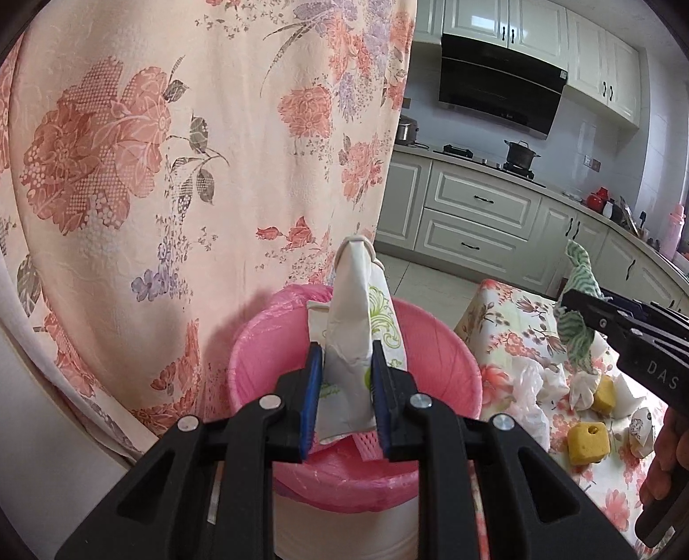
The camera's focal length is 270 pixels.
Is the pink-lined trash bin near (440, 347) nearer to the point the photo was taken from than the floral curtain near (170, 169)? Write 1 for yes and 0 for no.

0

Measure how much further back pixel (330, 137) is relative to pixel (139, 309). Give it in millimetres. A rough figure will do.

Close to 188 mm.

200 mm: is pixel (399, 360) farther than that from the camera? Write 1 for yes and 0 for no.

0

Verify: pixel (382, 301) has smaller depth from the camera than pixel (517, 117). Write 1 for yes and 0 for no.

1

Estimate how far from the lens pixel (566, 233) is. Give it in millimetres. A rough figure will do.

I'd estimate 1317 mm.

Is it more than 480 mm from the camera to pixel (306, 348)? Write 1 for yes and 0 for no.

0

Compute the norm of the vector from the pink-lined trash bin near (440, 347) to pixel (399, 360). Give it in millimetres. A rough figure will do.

I'd say 184 mm.

